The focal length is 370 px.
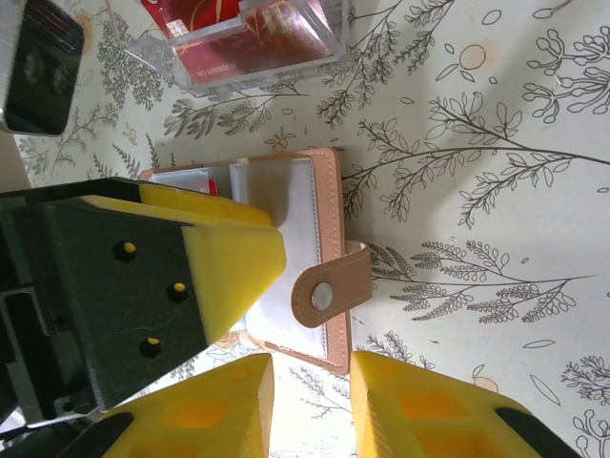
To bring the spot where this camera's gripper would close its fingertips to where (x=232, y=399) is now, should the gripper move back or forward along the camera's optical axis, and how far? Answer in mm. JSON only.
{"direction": "back", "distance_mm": 25}

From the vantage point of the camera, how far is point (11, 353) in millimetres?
100

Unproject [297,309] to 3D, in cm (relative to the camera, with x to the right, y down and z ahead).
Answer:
(-0.3, 2.7, 12.4)

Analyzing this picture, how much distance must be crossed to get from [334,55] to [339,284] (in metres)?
0.099

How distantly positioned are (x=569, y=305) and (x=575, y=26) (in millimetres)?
96

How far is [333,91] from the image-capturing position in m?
0.171

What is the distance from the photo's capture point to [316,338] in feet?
0.594

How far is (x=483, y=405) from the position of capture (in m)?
0.063

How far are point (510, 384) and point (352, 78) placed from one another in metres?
0.146

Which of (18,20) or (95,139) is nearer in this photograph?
(18,20)

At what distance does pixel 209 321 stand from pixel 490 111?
123 mm

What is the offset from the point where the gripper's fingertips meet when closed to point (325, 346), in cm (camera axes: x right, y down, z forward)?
(0.7, 2.1, 8.6)

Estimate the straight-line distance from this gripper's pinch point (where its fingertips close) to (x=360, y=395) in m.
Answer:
0.018

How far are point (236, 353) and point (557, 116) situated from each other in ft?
0.690

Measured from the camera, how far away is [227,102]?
20.7 centimetres

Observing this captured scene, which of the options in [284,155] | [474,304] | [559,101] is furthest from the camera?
[284,155]

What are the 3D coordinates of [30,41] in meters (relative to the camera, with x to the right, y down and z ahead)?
(-0.087, -0.059, 0.115)

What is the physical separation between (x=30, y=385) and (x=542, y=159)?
17.7 centimetres

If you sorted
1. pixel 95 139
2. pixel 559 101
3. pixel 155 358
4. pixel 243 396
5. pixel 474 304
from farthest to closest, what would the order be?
pixel 95 139, pixel 474 304, pixel 559 101, pixel 155 358, pixel 243 396

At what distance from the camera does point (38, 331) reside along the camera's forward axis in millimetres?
106

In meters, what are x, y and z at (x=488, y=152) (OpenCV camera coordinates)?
(0.069, -0.029, 0.141)

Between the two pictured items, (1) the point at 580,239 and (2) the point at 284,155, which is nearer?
(1) the point at 580,239

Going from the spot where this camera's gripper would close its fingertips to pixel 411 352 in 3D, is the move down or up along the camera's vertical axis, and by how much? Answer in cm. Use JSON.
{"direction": "down", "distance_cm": 2.2}

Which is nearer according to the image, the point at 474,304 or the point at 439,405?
the point at 439,405

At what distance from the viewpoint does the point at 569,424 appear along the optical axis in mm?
142

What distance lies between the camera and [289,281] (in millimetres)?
185

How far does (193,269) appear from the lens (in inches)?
4.03
